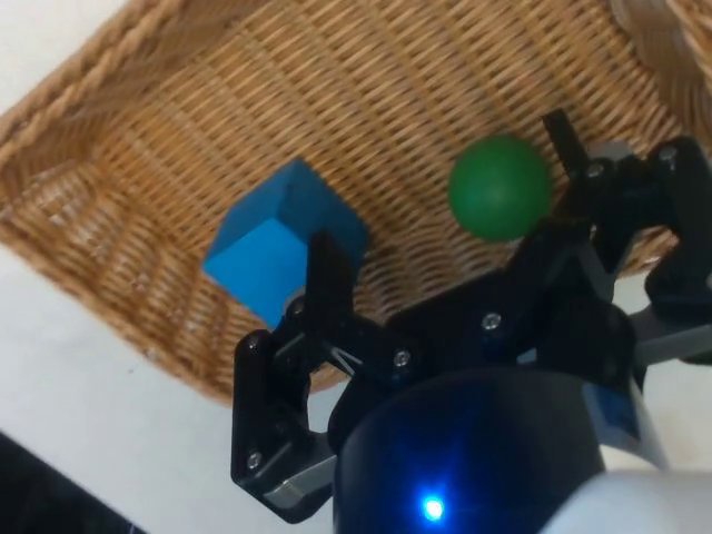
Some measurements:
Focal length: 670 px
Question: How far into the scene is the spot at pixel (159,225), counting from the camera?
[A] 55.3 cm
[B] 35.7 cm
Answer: B

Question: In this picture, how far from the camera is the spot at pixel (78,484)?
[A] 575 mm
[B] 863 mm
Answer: A

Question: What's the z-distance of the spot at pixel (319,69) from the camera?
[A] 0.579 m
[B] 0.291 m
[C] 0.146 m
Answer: B

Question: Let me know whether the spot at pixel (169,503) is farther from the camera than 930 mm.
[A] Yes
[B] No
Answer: B

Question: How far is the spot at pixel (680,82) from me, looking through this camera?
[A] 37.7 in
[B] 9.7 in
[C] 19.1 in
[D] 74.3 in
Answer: B

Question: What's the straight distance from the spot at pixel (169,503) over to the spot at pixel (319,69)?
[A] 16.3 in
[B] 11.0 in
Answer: A

